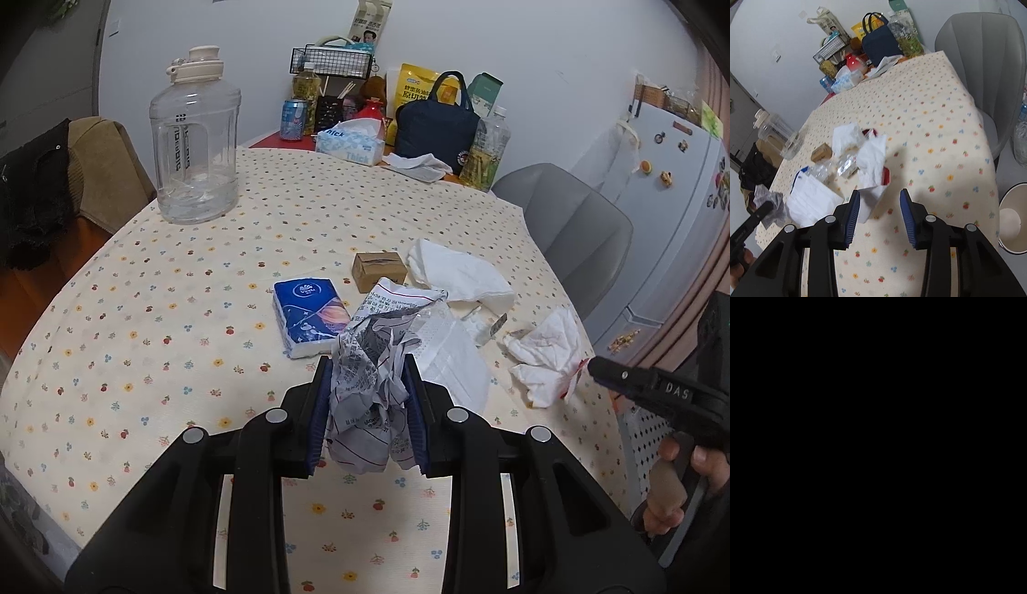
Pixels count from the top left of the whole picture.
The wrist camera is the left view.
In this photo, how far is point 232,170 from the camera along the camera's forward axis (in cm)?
32.2

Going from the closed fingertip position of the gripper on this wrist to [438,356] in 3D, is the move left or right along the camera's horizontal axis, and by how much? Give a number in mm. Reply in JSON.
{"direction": "right", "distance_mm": 50}

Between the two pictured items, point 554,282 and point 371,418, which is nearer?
point 371,418

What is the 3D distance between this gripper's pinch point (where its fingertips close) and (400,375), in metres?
0.030

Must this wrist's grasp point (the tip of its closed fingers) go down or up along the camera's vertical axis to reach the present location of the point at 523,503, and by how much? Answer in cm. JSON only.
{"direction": "down", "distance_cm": 1.9}

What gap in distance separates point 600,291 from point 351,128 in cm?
68.8

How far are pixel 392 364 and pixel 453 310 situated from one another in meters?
0.198

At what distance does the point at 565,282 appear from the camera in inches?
24.51

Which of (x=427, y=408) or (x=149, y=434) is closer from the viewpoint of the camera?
(x=427, y=408)

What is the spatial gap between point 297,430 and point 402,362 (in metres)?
0.052

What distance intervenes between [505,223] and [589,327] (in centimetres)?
90.3

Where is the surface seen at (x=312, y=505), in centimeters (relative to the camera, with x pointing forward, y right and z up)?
(13.1, -3.1, -12.8)

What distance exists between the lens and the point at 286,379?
19.2 centimetres

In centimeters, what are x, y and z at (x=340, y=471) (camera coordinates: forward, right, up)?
(15.2, -1.6, -11.3)

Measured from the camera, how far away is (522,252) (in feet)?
1.441

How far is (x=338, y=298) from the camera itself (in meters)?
0.241

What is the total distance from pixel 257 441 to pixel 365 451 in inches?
1.98

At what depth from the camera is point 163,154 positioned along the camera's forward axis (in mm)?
242

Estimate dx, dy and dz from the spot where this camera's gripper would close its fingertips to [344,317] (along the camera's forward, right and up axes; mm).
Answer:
(96, -16, 15)

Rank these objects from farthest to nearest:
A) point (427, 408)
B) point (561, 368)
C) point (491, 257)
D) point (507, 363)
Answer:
point (491, 257) > point (507, 363) > point (561, 368) > point (427, 408)

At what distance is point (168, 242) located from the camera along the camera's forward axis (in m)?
0.271

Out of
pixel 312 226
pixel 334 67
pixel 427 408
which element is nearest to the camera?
pixel 427 408

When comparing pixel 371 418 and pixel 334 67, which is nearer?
pixel 371 418

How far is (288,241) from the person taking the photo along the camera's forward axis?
313 millimetres

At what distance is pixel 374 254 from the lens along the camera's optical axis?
11.03 inches

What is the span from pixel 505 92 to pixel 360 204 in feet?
2.936

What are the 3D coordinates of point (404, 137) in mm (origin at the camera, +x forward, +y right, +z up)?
(661, 102, 413)
